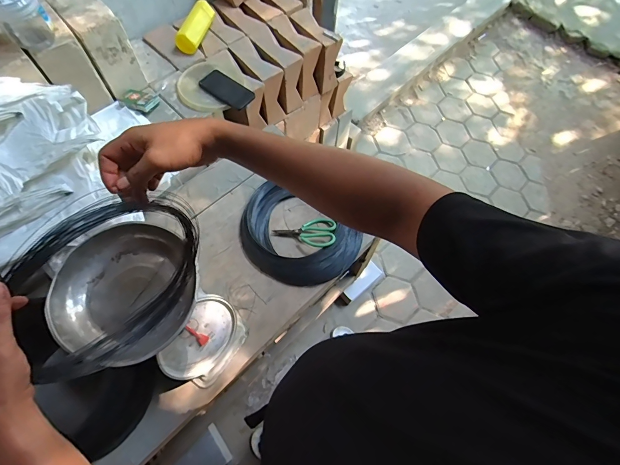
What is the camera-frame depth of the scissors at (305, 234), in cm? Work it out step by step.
Edges: (272, 232), (335, 232)
True span across the view ≈ 17.4 cm
Span in pixels = 335 - 272 = 63 px
Focal length ≈ 330 px
Distance = focal length * true span / span in pixels = 330 * 17.4 / 63 = 91.1 cm
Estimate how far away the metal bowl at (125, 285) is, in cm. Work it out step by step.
Edges: (47, 294), (195, 294)
True span across the view ≈ 26.1 cm
Span in pixels = 195 - 47 = 148 px
Distance = focal length * true span / span in pixels = 330 * 26.1 / 148 = 58.2 cm
